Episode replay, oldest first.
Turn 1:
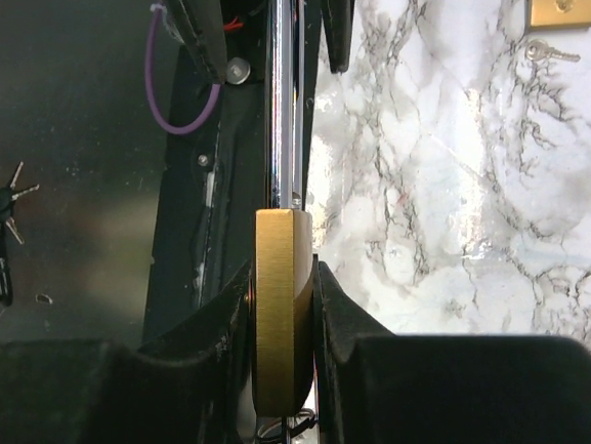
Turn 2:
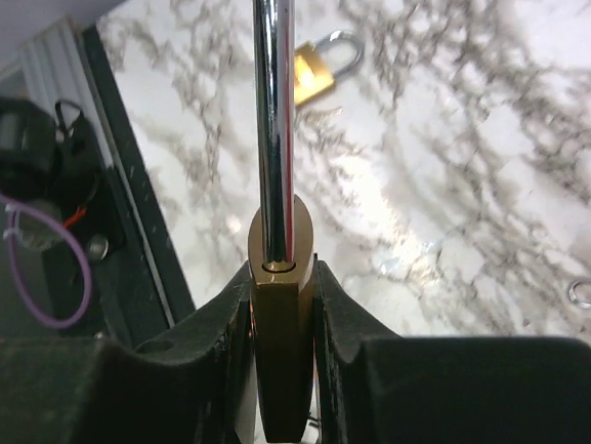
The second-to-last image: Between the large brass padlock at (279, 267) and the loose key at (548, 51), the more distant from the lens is the loose key.
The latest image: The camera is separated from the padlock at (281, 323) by 11 cm.
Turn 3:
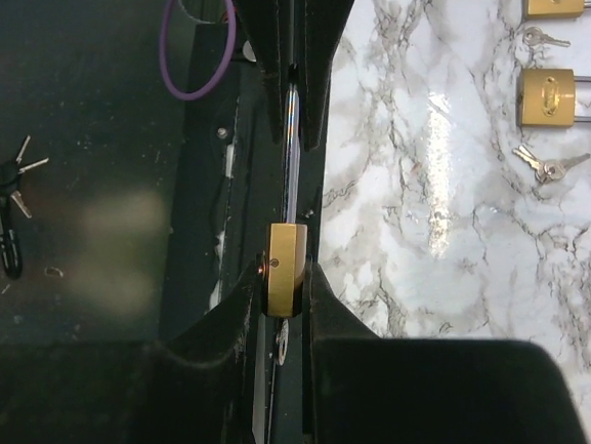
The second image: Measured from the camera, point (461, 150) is 39 cm away.
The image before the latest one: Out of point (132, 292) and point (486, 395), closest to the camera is point (486, 395).
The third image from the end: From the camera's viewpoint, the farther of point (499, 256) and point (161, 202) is point (161, 202).
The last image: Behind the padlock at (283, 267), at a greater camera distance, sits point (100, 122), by 36 cm.
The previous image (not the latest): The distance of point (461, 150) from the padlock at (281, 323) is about 34 cm.
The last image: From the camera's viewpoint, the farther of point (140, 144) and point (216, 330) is point (140, 144).
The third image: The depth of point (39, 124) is 49 cm.
